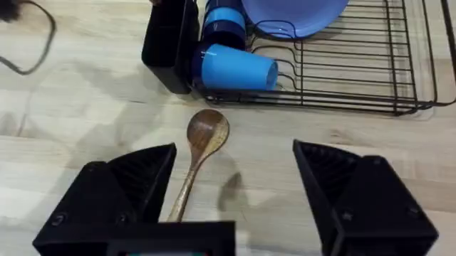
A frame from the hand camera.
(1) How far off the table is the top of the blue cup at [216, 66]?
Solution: Around 11.0cm.
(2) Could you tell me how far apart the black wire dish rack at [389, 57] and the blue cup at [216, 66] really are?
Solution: Around 33.0cm.
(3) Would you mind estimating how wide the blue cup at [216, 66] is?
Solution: Around 6.0cm.
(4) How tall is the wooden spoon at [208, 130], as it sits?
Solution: Around 2.0cm.
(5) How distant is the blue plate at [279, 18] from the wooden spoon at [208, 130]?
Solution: Around 24.0cm.
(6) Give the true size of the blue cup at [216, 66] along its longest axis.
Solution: Around 13.2cm.
